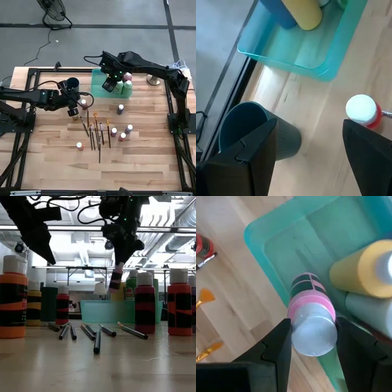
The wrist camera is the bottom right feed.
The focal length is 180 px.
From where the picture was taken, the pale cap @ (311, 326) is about 0.096 m away.
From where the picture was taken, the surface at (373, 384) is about 0.060 m away.
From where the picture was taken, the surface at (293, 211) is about 0.240 m away.
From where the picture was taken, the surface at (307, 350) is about 0.100 m away.
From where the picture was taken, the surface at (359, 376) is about 0.070 m away.
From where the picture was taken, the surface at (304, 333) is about 0.097 m away.
